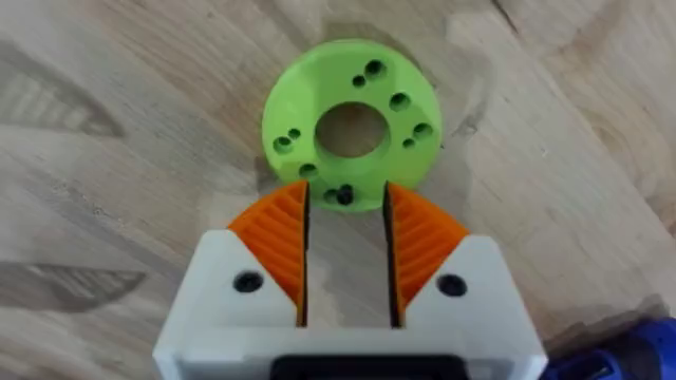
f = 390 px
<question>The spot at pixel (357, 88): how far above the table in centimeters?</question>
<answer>2 centimetres</answer>
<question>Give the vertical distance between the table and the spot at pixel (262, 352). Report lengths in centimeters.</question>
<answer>14 centimetres</answer>
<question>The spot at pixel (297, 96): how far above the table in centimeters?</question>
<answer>2 centimetres</answer>
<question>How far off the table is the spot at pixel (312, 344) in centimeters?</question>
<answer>14 centimetres</answer>
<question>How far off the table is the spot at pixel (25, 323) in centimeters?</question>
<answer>0 centimetres</answer>
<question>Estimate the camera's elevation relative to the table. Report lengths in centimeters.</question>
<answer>19 centimetres</answer>
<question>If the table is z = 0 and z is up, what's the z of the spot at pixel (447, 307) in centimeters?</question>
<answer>13 centimetres</answer>
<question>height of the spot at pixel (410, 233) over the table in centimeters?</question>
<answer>10 centimetres</answer>
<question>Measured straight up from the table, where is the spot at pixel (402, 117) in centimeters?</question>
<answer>2 centimetres</answer>
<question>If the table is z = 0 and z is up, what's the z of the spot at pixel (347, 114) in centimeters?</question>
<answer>0 centimetres</answer>
